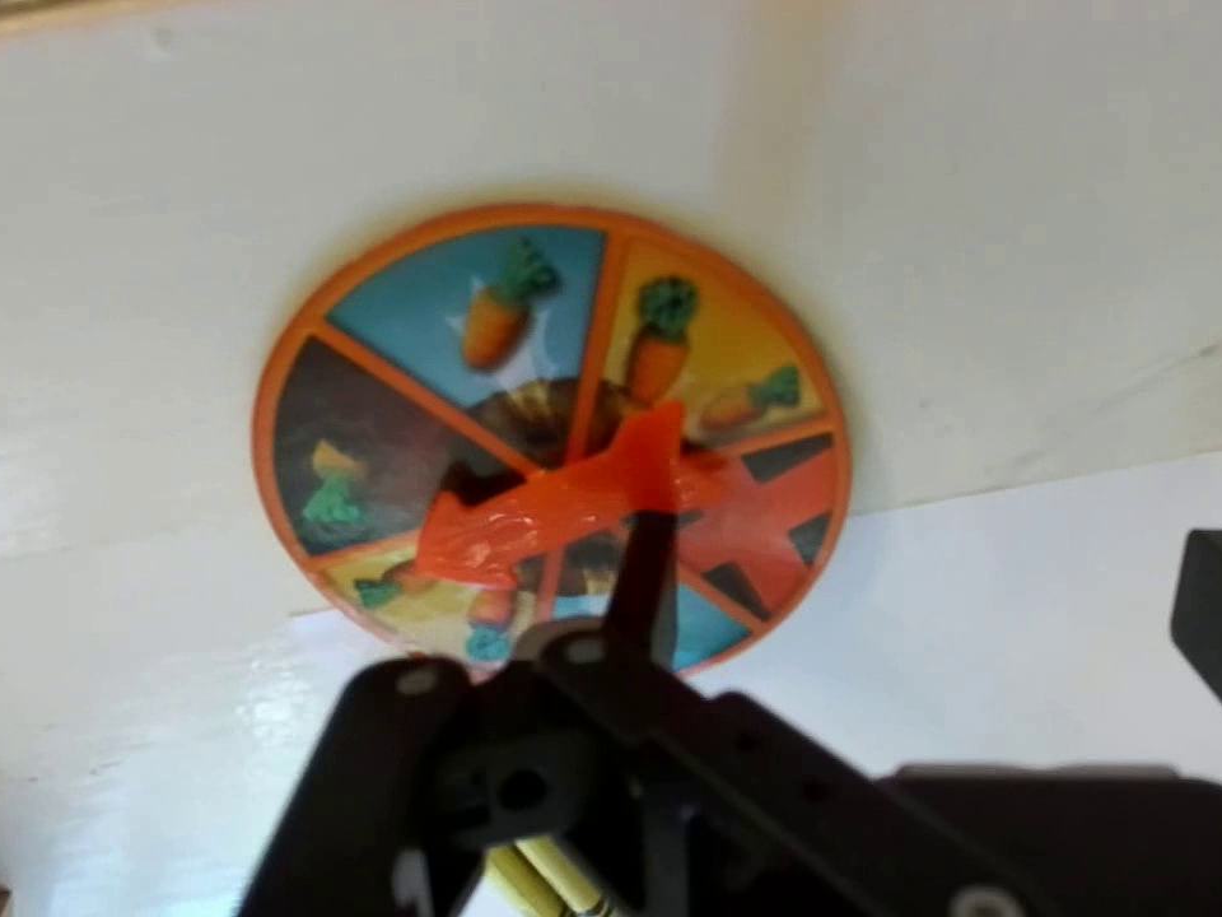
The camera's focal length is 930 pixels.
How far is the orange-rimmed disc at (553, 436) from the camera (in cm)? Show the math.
Actual size ≈ 9.5 cm
Endpoints: (253, 436), (845, 436)
Size in pixels = 845 − 253 = 592 px
Distance = focal length × actual size / size in pixels = 930 × 9.5 / 592 = 14.9 cm
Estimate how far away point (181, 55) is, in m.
0.118
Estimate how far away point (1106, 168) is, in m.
0.138
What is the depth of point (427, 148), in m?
0.127
